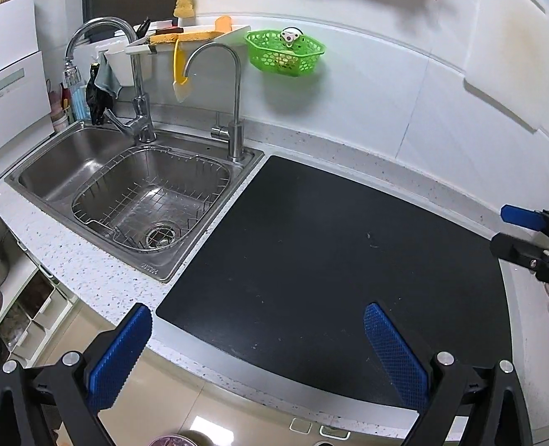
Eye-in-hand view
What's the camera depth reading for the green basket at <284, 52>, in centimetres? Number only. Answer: 38.3
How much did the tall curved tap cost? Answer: Can't tell from a photo.
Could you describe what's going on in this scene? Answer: This is a kitchen counter with a stainless steel double-bowl sink on the left and a large black mat covering the speckled worktop beside it. A green basket and a small shelf of utensils are on the white wall behind. Black and blue gripper fingers reach in from the edges of the view, and nothing is being held.
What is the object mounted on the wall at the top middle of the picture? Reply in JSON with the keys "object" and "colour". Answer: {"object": "plastic basket", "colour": "green"}
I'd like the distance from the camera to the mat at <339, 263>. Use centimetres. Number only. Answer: 40.2
